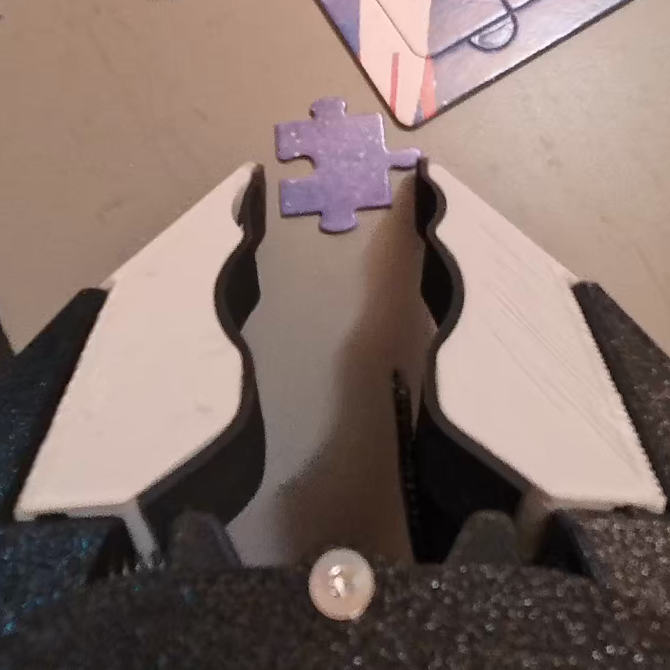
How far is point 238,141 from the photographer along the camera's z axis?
15.3 cm

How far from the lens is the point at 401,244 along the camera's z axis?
15.2 cm

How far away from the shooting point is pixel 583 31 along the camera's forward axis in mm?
147

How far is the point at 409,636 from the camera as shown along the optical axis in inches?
2.14

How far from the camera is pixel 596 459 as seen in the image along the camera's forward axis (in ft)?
0.230

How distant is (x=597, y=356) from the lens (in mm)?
81

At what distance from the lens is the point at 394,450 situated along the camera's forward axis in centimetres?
15.4
